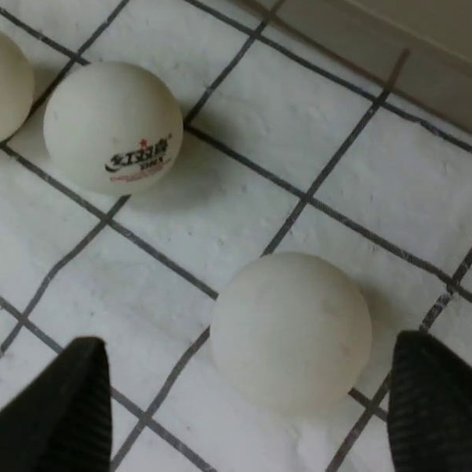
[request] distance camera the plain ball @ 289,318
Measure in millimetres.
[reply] 164 mm
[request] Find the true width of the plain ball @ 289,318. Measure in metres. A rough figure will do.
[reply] 0.04 m
